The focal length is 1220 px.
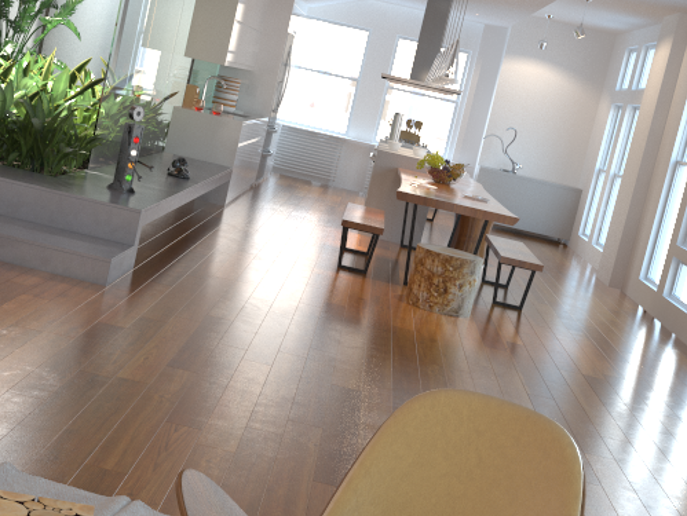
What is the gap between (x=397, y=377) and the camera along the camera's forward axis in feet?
19.9

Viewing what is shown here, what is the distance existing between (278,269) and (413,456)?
19.3 feet

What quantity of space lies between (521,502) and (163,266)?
17.2 ft

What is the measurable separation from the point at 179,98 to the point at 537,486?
949 cm

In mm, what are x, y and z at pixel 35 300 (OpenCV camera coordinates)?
(-1502, 208, 5877)

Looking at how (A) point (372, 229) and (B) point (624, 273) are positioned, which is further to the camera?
(B) point (624, 273)

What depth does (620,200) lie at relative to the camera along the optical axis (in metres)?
12.5

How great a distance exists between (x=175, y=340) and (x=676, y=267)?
5934 mm

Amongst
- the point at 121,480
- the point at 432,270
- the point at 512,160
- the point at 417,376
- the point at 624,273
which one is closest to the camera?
the point at 121,480

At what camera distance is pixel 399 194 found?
8706 millimetres

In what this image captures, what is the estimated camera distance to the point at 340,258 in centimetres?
925

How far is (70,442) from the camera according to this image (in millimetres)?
4007

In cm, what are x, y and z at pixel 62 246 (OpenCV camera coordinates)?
(-154, -6, 660)

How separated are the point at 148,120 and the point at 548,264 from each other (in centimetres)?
472

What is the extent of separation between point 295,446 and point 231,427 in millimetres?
254

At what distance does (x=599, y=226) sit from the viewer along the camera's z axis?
554 inches

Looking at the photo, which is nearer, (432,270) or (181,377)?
(181,377)

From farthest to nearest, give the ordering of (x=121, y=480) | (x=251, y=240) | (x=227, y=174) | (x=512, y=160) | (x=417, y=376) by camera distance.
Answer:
(x=512, y=160) → (x=227, y=174) → (x=251, y=240) → (x=417, y=376) → (x=121, y=480)

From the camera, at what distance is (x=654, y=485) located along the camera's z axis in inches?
205

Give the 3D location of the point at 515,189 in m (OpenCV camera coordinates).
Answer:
(2.16, -0.87, 15.49)

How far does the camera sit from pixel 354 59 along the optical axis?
1644cm

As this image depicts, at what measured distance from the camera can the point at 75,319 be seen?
568cm

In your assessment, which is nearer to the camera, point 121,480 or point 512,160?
point 121,480
